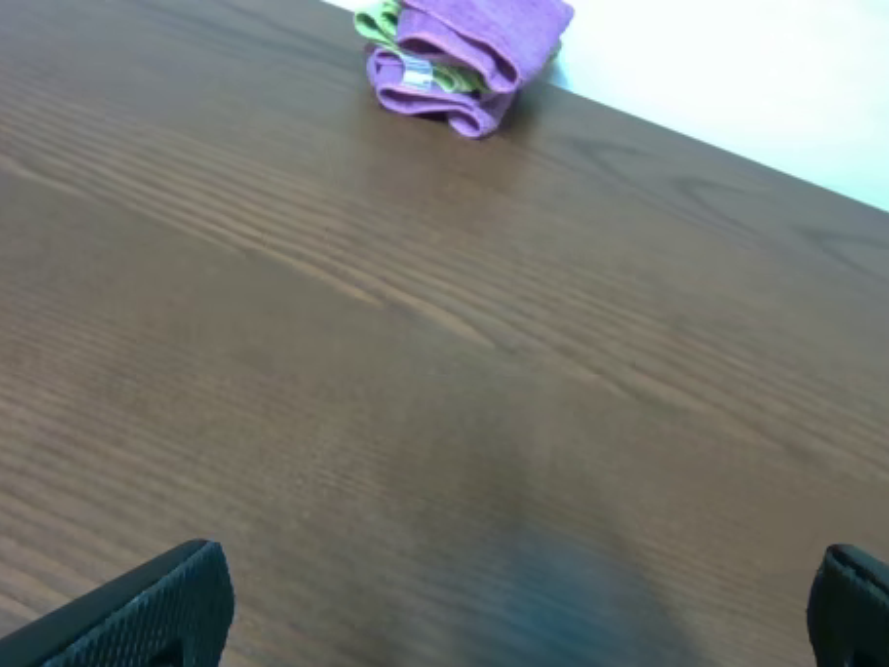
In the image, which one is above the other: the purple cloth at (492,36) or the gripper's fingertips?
In the image, the purple cloth at (492,36) is above the gripper's fingertips.
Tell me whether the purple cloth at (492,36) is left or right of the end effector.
Left.
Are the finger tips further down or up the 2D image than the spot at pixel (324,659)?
In the 2D image, the finger tips appear further up.
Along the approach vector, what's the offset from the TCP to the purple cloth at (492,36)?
39.0 cm ahead.
